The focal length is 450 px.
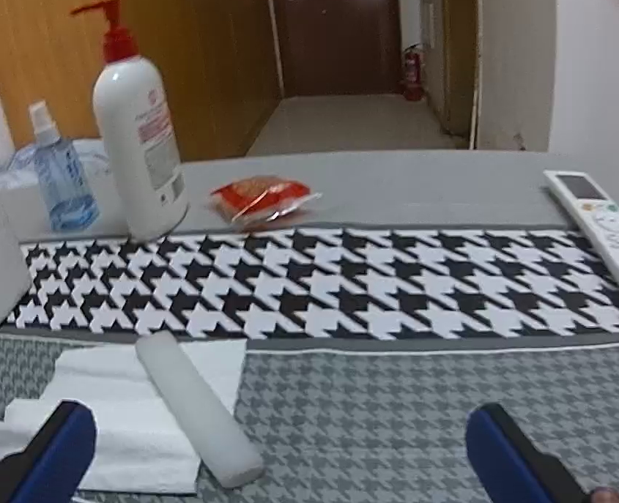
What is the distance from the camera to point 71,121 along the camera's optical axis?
1374mm

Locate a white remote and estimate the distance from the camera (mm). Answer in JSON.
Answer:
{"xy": [609, 232], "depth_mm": 275}

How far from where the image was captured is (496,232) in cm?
31.9

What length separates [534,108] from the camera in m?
1.232

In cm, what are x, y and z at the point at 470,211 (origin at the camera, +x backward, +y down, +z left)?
(-34.9, -3.4, -13.1)

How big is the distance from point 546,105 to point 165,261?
3.977 ft

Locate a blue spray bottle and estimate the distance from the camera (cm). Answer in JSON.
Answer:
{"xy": [60, 181], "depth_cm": 36.7}

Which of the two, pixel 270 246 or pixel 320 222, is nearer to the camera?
pixel 270 246

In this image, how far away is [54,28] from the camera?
3.884 ft

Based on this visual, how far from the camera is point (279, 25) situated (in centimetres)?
341.5

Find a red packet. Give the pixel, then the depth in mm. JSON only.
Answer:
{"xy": [261, 199], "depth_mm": 342}

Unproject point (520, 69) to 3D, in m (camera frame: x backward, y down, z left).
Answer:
(-1.304, -0.614, -0.714)

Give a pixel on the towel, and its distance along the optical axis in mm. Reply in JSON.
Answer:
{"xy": [126, 423], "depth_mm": 189}

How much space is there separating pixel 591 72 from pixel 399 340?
1.209 m

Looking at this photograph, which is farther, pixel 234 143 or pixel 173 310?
pixel 234 143

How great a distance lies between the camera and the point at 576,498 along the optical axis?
0.211 ft

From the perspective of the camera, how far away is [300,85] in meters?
3.690

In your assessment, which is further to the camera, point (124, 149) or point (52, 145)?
point (52, 145)

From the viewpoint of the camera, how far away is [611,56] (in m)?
0.966

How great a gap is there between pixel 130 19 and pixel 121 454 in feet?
4.755

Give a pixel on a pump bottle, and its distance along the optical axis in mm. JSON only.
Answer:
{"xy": [141, 144], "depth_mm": 315}

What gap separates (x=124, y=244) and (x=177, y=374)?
181 millimetres
